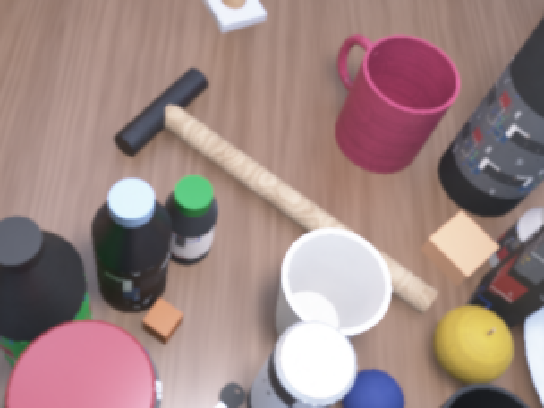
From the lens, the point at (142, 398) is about 15.0 inches away.
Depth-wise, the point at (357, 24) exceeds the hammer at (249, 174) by 5.8 inches.
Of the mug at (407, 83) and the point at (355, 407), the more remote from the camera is the mug at (407, 83).
